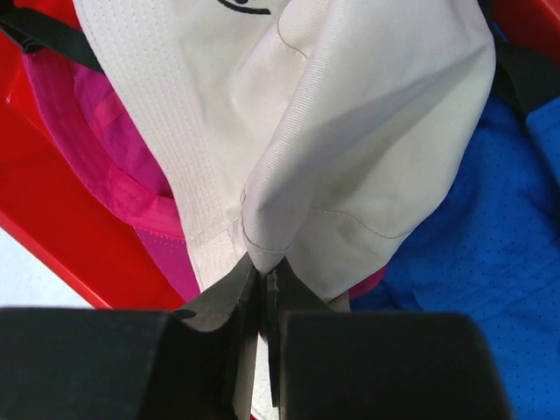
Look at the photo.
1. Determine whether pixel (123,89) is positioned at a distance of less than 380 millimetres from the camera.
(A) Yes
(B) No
(A) Yes
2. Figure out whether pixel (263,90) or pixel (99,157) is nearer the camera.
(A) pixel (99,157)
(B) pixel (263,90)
(B) pixel (263,90)
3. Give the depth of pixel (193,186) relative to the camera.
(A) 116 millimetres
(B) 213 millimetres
(B) 213 millimetres
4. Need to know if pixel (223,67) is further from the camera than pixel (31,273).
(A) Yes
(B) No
(B) No
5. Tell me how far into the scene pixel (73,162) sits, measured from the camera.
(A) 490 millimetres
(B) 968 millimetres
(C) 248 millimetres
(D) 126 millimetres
(C) 248 millimetres
